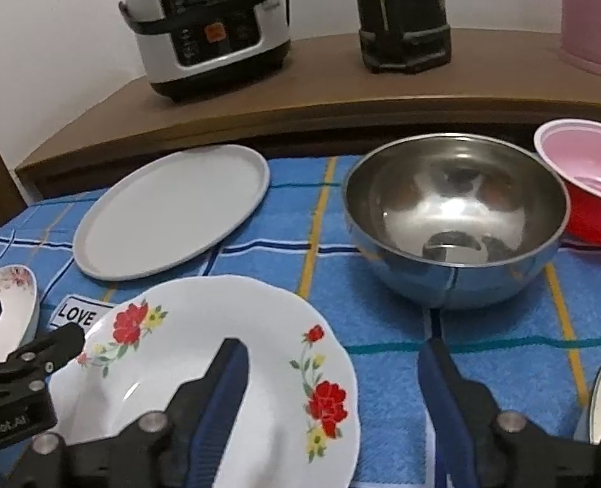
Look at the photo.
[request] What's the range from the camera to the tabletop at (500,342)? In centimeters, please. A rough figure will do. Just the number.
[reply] 18
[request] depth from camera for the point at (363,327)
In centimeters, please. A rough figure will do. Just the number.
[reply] 21
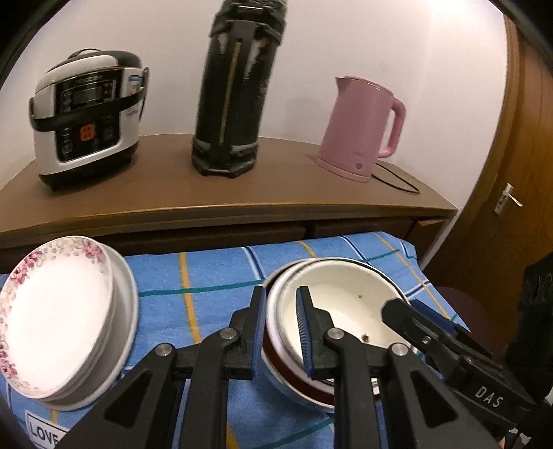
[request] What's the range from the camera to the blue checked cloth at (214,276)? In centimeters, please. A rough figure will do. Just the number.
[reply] 21
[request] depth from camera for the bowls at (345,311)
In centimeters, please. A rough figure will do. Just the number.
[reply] 18
